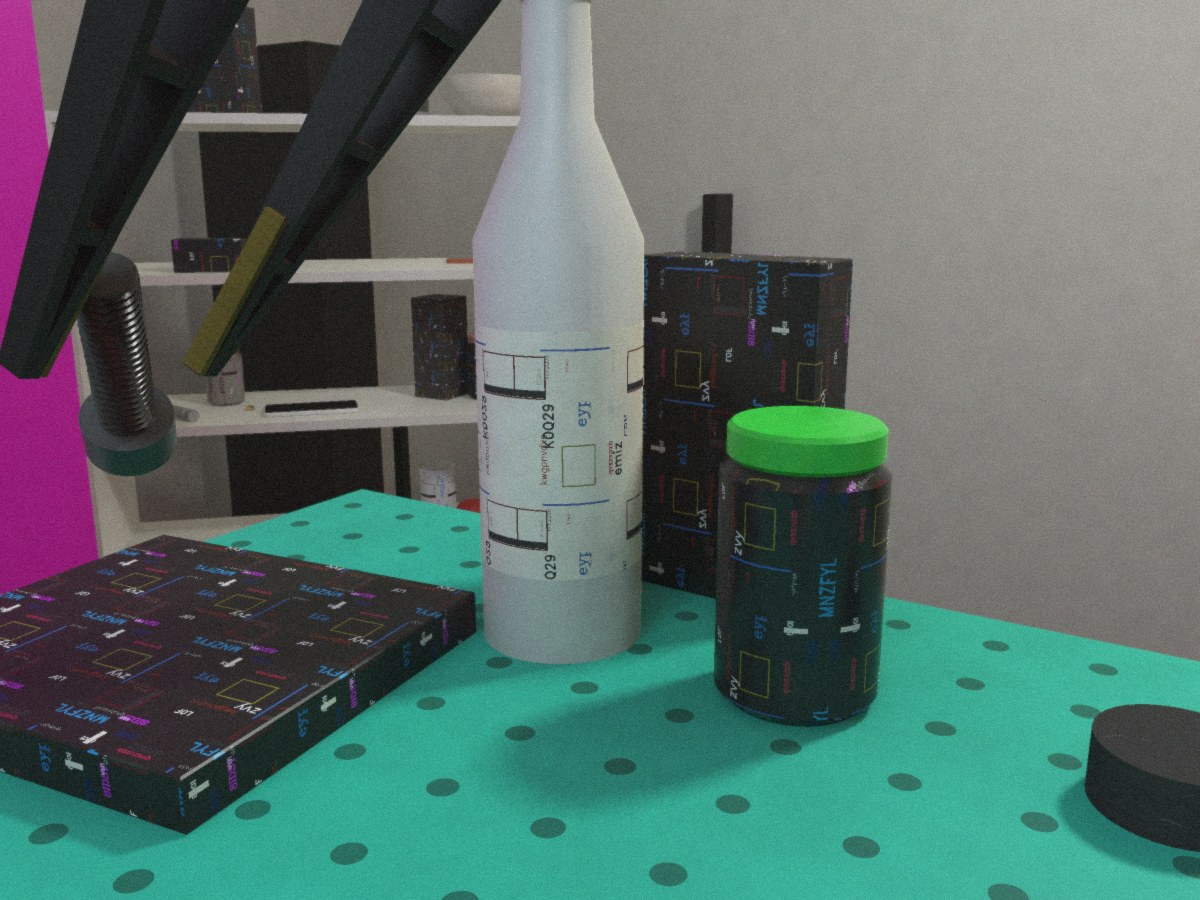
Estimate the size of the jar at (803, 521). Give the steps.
Real size ≈ 12.7 cm
Edge pixels: (796, 726), (808, 406)
Apparent size = √((808 - 796)² + (726 - 406)²) = 320 px
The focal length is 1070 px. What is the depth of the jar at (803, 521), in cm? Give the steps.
Depth = focal length × real size / apparent size = 1070 × 12.7 / 320 = 42.5 cm
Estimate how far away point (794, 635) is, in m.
0.413
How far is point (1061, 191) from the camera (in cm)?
254.3
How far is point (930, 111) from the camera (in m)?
2.666
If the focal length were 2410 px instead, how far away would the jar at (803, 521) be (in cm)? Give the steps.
Depth = focal length × real size / apparent size = 2410 × 12.7 / 320 = 95.6 cm
